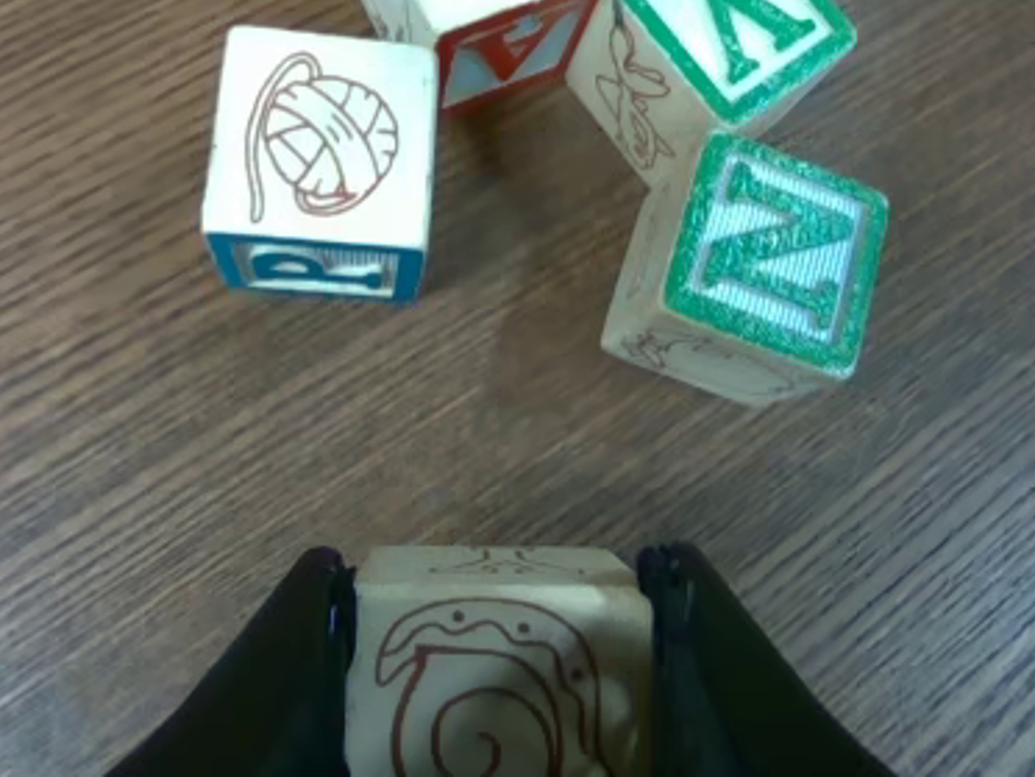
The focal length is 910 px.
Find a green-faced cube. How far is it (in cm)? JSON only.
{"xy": [738, 313], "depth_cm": 12.3}
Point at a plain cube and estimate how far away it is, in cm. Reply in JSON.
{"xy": [496, 678], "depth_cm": 8.6}
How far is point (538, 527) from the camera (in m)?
0.141
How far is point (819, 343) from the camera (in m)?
0.124
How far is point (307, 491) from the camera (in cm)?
13.7
